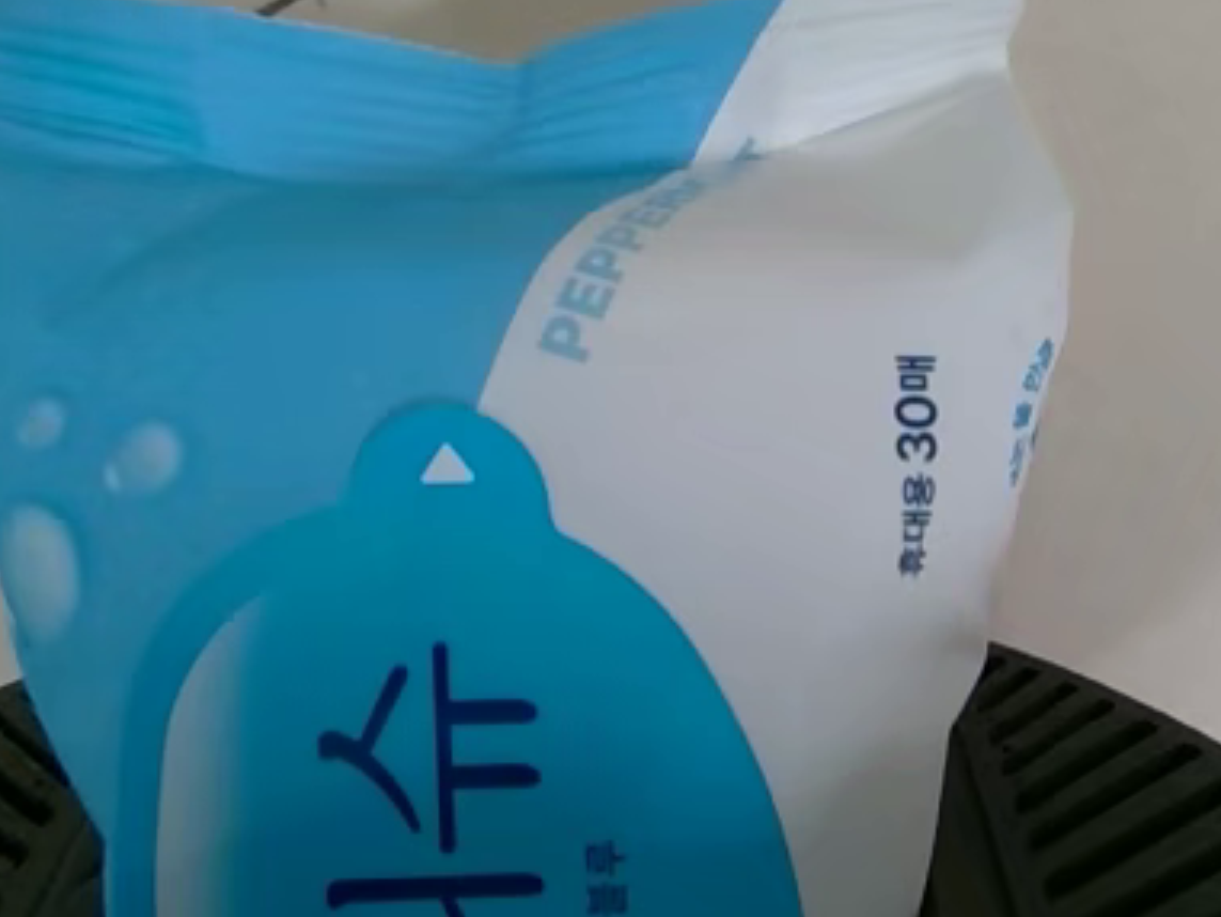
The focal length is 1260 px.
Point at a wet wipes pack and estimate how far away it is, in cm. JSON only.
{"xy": [491, 460], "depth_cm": 8.1}
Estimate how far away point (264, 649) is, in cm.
8.1
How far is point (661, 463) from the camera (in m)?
0.082
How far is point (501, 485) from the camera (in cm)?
8.1
